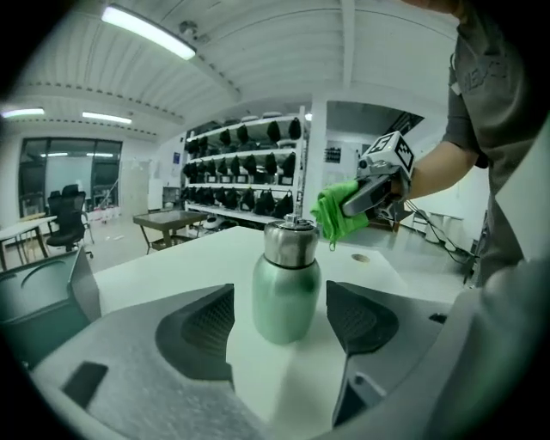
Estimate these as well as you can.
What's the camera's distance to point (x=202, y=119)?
94.2 inches

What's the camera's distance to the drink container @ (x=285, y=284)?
4.4 inches

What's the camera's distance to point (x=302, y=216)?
75.5 inches

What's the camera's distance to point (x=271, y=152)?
56.0 inches

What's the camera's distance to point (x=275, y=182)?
66.4 inches

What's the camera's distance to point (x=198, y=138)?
69.3 inches

